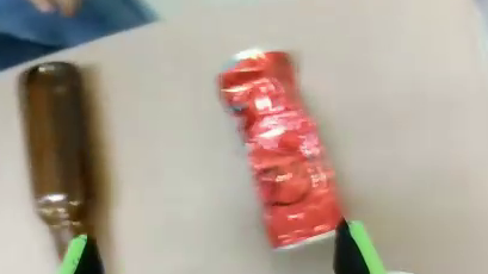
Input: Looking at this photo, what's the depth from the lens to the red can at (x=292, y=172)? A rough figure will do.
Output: 26 centimeters
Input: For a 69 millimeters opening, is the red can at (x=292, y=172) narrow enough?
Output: Yes
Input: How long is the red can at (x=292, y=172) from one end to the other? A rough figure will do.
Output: 13 centimeters
